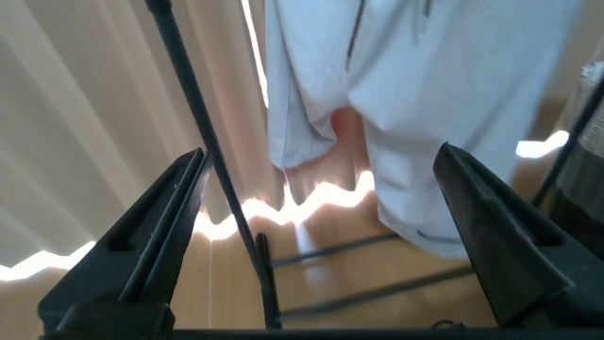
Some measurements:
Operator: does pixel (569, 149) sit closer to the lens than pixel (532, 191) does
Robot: Yes.
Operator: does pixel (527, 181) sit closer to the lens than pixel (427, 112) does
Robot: No.
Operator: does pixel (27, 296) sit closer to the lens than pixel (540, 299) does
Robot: No.
